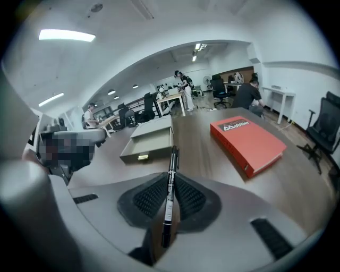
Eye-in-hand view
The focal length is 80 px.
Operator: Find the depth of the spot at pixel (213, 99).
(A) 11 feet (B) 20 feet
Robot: A
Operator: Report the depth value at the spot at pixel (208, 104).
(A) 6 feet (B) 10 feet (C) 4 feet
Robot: B
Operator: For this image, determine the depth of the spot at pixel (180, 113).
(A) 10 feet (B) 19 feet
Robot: A
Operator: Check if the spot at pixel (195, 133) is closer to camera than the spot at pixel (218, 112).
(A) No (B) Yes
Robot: B
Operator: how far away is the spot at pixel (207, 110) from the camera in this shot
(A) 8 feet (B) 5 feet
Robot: A
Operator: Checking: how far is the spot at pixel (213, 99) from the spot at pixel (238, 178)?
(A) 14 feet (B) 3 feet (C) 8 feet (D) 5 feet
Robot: A
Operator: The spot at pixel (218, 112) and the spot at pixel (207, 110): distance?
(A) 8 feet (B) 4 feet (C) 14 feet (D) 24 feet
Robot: A
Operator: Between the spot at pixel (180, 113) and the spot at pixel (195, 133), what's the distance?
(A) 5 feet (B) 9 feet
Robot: B
